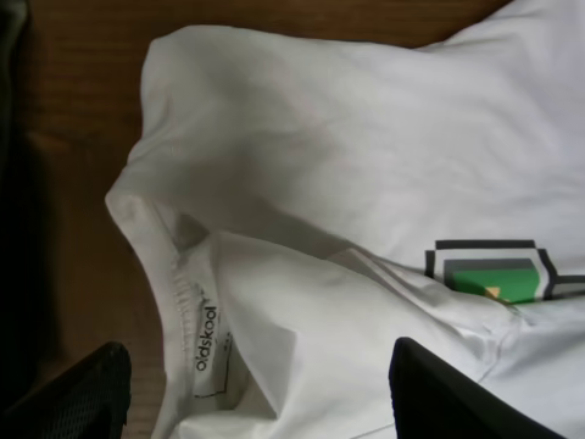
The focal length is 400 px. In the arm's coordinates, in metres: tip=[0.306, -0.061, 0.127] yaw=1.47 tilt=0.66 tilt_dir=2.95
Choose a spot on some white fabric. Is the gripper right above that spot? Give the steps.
White fabric: at (326, 146)
Going straight down, the gripper lands at: (233, 324)
Error right in the image ≈ 0.055 m
Error up in the image ≈ 0.108 m
Image right, in the arm's axes = (cos(yaw), sin(yaw)) = (cos(1.47), sin(1.47)) = (0.101, 0.995)
Image up, in the arm's axes = (-sin(yaw), cos(yaw)) = (-0.995, 0.101)
Move = error right × image right + error up × image up = 0.055 × (0.101, 0.995) + 0.108 × (-0.995, 0.101) = (-0.102, 0.066) m
Goal = tip + move = (0.306, -0.061) + (-0.102, 0.066) = (0.204, 0.005) m
Distance to move = √((-0.102)² + 0.066²) = 0.121 m
Lined up (within 0.02 m)? 0.121 ≥ 0.02, so no
